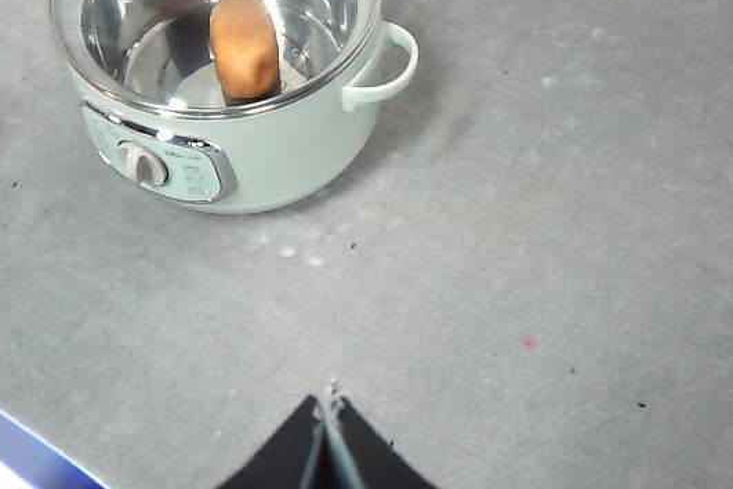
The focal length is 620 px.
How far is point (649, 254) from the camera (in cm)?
50.8
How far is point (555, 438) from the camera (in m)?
0.445
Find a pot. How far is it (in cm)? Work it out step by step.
Location: (279, 154)
Edges: (73, 86), (406, 86)
Size in pixels = 406 - 73 = 333 px
Physical size ≈ 23.4 cm
Distance from the camera = focal length · physical size / size in pixels = 620 · 23.4 / 333 = 43.6 cm
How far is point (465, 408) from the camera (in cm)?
45.5
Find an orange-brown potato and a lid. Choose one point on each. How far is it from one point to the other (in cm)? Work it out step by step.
Orange-brown potato: pixel (245, 43), depth ≈ 47.2 cm
Lid: pixel (155, 14), depth ≈ 52.2 cm
Difference in the image plane ≈ 9.2 cm
Depth difference = 52.2 - 47.2 = 5.0 cm
Straight-line distance = √(difference in the image plane² + depth difference²) = √(9.2² + 5.0²) = 10.5 cm
